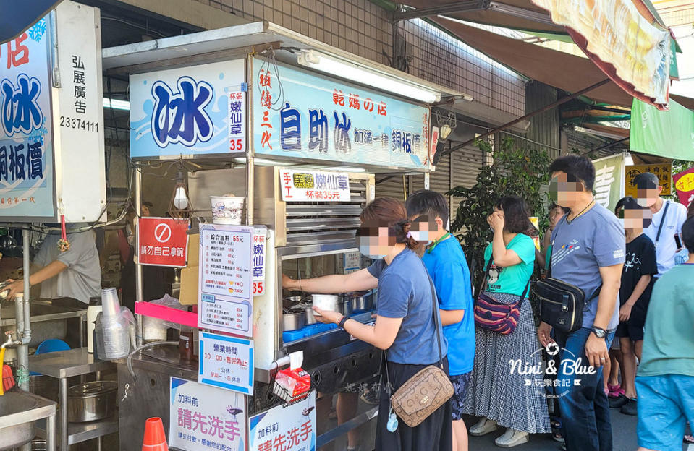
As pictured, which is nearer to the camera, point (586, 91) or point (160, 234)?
point (160, 234)

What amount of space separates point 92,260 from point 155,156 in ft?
4.00

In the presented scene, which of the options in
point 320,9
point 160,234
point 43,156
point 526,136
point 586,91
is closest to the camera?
point 43,156

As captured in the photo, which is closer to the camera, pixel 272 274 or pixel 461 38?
pixel 272 274

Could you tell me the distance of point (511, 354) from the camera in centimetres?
445

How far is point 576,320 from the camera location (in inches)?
135

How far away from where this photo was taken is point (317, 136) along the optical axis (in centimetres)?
348

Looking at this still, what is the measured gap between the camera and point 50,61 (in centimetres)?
269

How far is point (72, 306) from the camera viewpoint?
4328 mm

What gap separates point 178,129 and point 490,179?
368cm

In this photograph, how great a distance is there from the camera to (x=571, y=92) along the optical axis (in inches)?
295

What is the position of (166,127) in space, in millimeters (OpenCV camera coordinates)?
(-1039, -566, 3178)

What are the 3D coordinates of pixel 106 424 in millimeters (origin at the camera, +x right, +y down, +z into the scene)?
(-1532, 1267, 3502)

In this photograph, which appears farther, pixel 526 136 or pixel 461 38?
pixel 526 136

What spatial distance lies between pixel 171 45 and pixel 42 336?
8.44 feet

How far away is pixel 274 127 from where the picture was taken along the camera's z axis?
10.2 feet

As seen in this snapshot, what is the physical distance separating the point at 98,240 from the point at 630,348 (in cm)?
515

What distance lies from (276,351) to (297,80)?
62.0 inches

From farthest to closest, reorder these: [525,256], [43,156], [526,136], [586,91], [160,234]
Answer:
[526,136]
[586,91]
[525,256]
[160,234]
[43,156]

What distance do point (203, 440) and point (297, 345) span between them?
0.77 metres

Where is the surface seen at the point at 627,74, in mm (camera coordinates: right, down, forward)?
(2295, -1239, 4504)

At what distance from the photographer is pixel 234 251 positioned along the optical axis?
2.90 m

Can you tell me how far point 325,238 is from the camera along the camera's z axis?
3469 mm
